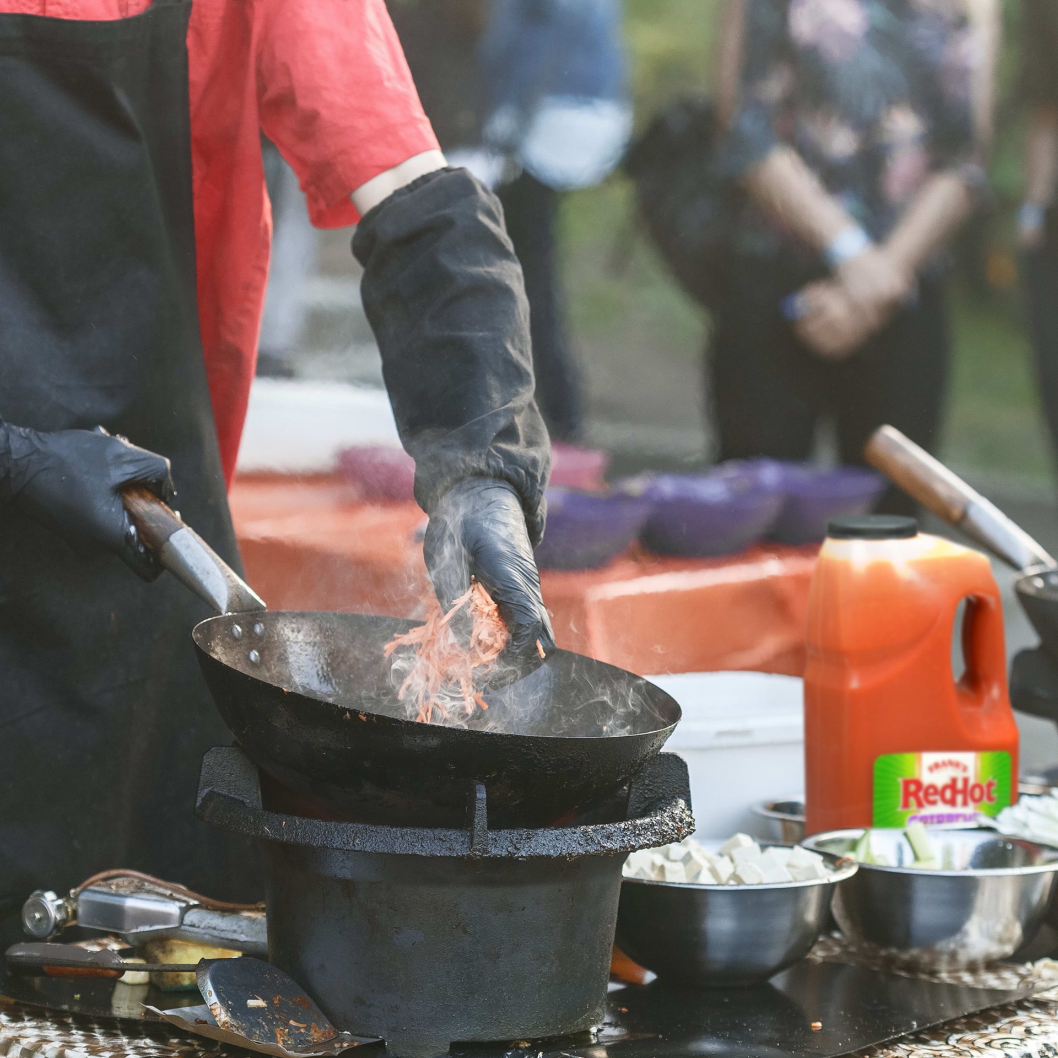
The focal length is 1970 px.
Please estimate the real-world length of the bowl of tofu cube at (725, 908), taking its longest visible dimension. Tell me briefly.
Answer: I'd say 18 centimeters.
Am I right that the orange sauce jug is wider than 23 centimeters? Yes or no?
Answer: no
